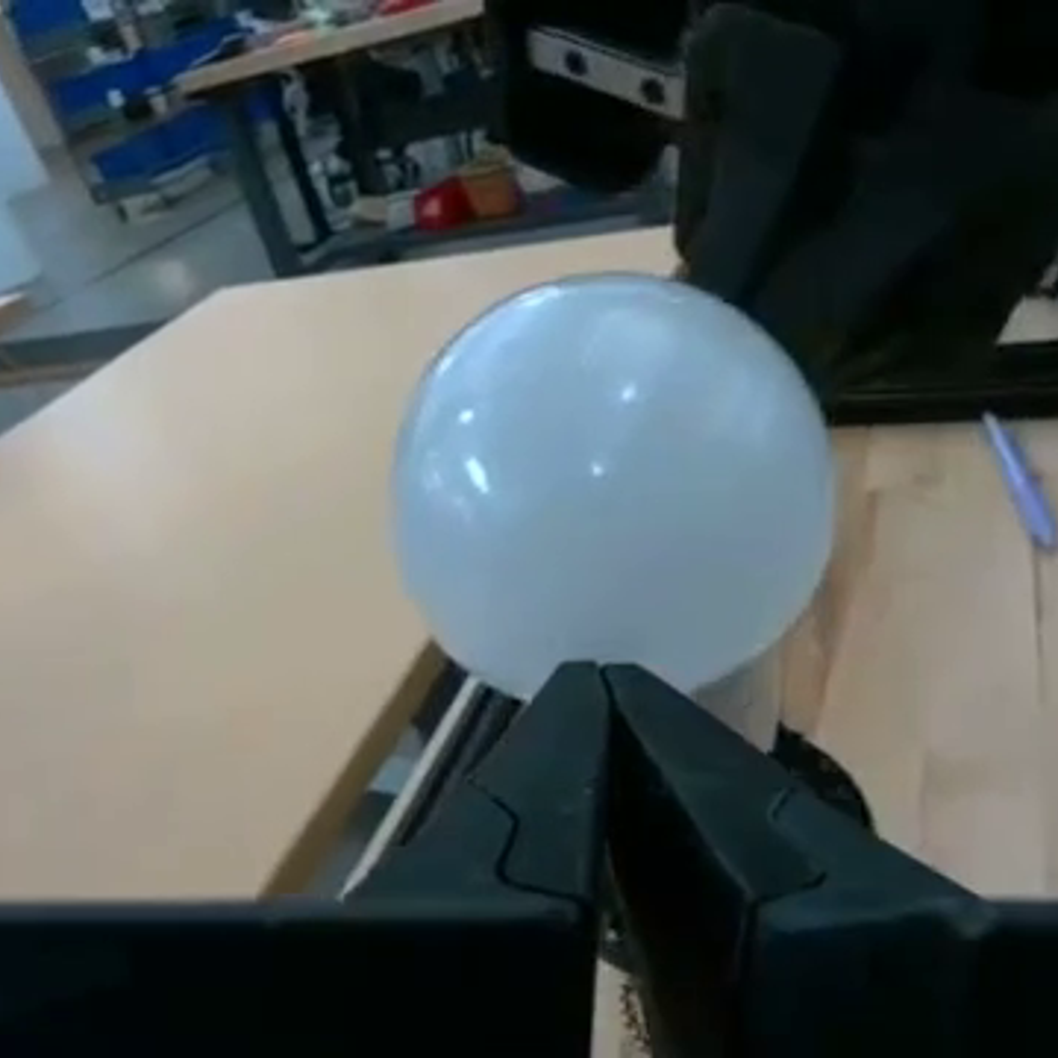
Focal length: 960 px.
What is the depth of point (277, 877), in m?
0.432
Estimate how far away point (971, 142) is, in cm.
14.8
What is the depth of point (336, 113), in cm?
308.1
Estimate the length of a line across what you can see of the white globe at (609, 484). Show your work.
Physical size ≈ 5.8 cm
Edge pixels: (391, 492), (831, 477)
Apparent size = √((831 − 391)² + (492 − 477)²) = 440 px
